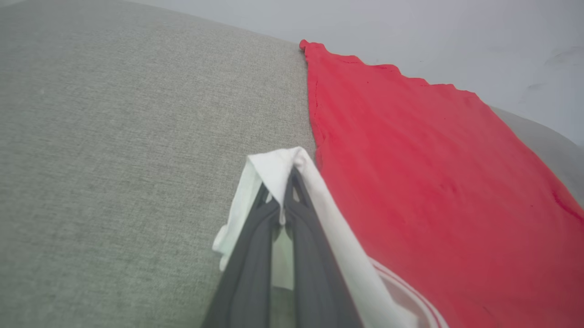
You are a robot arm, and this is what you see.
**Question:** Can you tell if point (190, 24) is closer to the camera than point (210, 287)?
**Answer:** no

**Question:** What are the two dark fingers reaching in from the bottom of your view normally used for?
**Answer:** gripping and picking things up

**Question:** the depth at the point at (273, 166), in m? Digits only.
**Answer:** 0.095

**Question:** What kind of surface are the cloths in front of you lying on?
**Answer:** a grey, fabric-like surface

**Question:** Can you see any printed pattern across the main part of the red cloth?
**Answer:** No, the main part of the red cloth looks plain, with no printed pattern.

